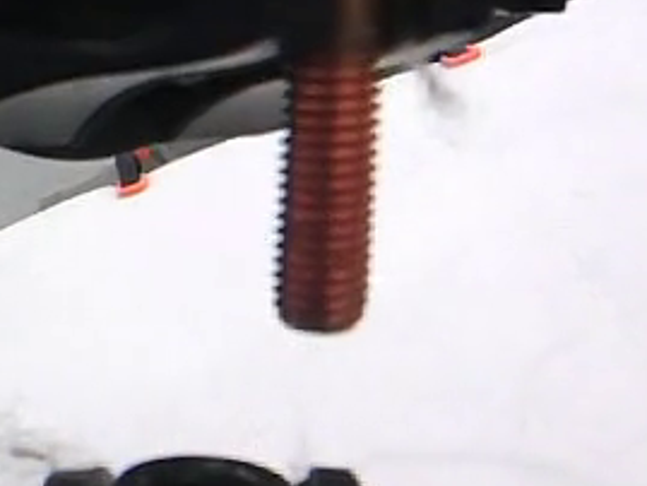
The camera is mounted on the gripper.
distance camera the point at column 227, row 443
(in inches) 17.3
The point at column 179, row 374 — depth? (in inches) 19.2
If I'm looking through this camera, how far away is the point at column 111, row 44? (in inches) 4.8
